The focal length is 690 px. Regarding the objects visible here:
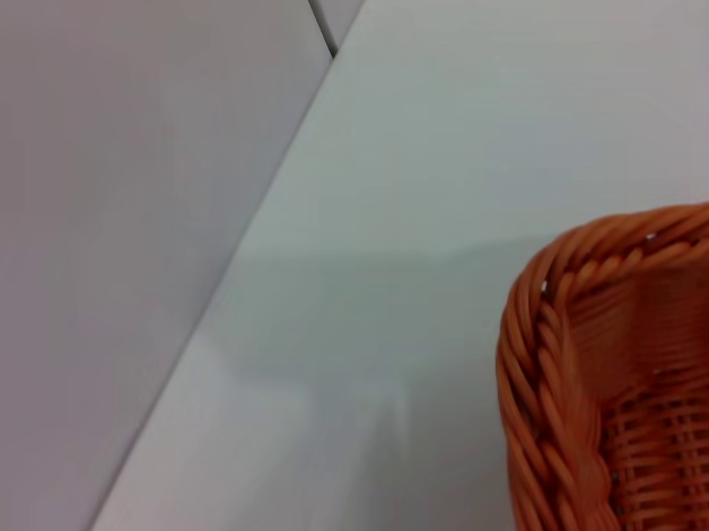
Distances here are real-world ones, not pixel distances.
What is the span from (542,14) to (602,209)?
0.298 feet

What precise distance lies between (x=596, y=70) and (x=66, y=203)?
0.692ft

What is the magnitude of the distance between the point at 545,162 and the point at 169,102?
0.15m

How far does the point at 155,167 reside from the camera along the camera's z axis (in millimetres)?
233

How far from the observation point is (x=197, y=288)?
29.0 centimetres

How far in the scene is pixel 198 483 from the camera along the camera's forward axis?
11.08 inches

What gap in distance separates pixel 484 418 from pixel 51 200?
0.17m

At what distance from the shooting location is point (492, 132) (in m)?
0.29

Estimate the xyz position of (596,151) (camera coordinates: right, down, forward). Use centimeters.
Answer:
(9.6, -4.5, 27.7)

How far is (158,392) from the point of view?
0.30 m

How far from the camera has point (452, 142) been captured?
0.957 ft

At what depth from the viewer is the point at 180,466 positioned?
0.28m

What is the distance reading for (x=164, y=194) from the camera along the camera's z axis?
0.800 feet

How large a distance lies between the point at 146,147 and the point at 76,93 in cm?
3.8

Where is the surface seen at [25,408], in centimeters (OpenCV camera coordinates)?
(-10.8, 4.7, 22.8)

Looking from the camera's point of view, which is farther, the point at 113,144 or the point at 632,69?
the point at 632,69

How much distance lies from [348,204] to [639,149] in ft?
0.39

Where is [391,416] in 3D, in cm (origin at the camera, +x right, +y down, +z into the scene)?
(1.4, 5.9, 26.9)

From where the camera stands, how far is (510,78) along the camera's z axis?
293 mm

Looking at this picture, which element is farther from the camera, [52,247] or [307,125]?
[307,125]

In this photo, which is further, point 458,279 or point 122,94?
point 458,279
